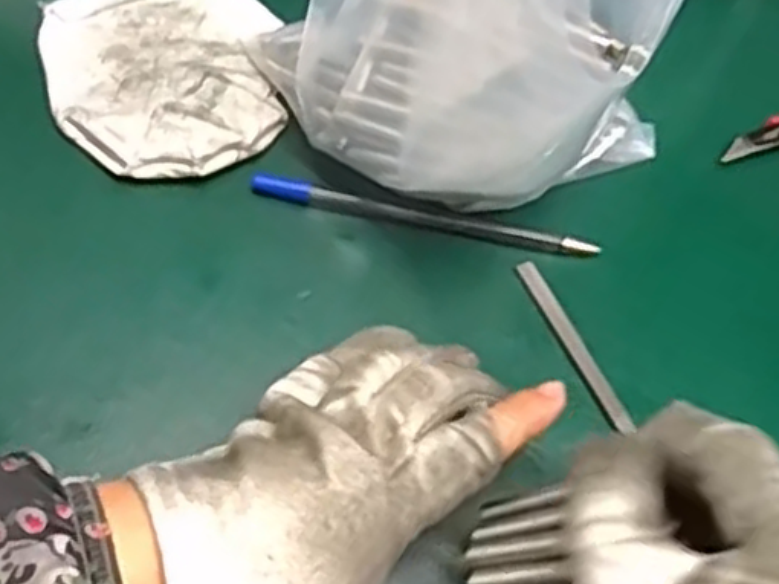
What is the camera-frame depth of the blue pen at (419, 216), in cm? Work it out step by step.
Edge pixels: (249, 182), (597, 254)
Physical size across the view ~ 14.6 cm
Apparent size = sqrt((597 - 249)**2 + (254 - 182)**2) = 355 px
Focal length ~ 1000 px
Distance = focal length * physical size / apparent size = 1000 * 14.6 / 355 = 41.1 cm
